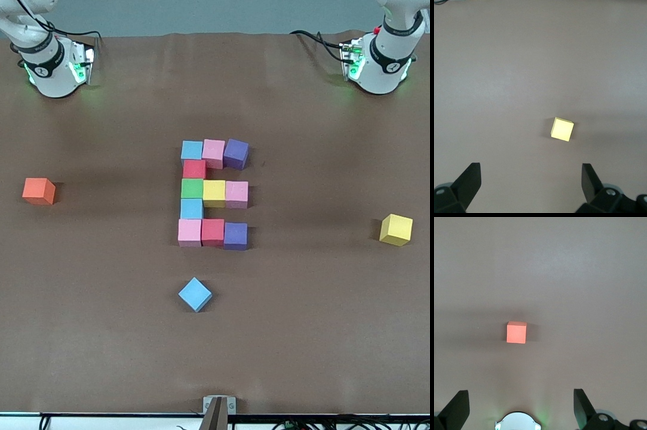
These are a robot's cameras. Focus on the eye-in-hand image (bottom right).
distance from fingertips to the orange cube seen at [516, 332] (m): 0.422
